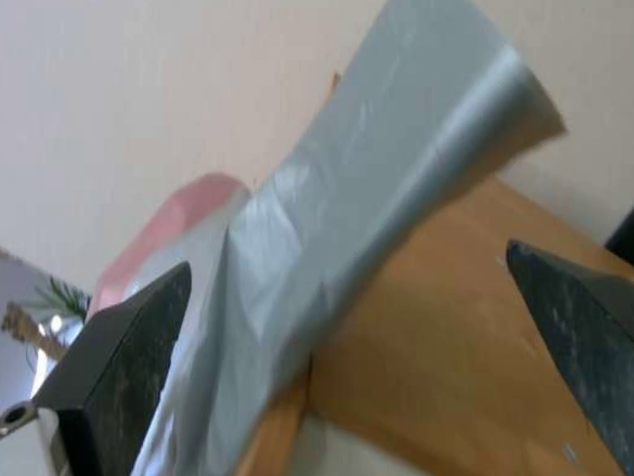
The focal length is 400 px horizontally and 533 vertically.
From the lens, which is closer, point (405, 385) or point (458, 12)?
point (458, 12)

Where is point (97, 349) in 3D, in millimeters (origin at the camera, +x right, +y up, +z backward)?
(-48, -18, -86)

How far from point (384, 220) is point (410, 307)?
124mm

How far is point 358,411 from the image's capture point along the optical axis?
0.581 ft

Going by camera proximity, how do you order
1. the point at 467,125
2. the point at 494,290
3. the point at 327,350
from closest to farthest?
the point at 467,125, the point at 327,350, the point at 494,290

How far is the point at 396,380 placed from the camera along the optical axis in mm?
193

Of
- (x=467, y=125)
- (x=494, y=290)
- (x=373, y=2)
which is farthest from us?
(x=373, y=2)

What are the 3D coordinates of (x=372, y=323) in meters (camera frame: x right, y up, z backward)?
(0.029, -0.034, -0.210)

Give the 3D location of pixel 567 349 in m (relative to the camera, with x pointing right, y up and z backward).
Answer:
(0.064, -0.021, -0.101)

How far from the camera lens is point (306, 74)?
1.541 feet

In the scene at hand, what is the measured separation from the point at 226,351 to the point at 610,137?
0.515m

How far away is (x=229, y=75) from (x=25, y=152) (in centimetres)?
30.6

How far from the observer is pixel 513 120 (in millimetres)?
99

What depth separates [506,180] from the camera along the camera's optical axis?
19.86 inches

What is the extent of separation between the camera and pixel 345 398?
176 millimetres

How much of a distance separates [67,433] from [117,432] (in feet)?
0.040

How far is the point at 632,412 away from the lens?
81 millimetres

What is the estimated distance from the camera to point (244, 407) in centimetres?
17.7

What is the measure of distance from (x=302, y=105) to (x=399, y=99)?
1.228ft

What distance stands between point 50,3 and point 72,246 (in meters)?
0.264

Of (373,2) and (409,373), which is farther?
(373,2)

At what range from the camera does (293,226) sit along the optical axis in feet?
0.542

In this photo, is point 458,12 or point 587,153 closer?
point 458,12
